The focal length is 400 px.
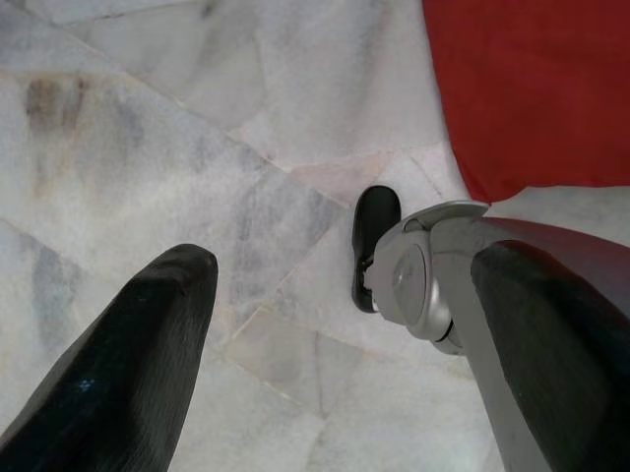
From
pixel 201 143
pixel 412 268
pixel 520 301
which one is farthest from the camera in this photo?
pixel 201 143

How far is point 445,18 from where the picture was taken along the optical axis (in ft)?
1.729

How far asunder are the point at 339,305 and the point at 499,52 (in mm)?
402

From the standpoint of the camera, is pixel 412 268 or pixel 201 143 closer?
pixel 412 268

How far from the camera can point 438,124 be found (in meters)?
0.587

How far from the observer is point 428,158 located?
59.3 cm

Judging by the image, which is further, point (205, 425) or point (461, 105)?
point (205, 425)

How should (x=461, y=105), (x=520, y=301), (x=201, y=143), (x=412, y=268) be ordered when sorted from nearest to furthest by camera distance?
1. (x=520, y=301)
2. (x=412, y=268)
3. (x=461, y=105)
4. (x=201, y=143)

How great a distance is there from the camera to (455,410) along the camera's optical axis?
63.0 centimetres

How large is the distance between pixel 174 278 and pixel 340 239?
540mm

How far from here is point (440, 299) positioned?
0.246m

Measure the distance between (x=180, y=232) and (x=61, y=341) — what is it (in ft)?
0.914

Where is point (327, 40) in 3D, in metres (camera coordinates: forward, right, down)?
(0.586, 0.017, -0.286)

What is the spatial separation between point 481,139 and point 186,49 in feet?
1.461

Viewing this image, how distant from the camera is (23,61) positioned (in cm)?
61.2

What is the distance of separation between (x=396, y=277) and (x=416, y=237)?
0.146 feet

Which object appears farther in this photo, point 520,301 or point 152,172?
point 152,172

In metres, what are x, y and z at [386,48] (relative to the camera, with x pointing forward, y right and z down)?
(0.582, 0.103, -0.272)

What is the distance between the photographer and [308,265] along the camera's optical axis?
618mm

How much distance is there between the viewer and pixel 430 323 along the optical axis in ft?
0.845

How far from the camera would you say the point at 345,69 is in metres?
0.588

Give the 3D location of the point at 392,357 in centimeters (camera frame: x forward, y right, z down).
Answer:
(62.6, 11.9, 19.2)

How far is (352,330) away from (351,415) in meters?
0.141
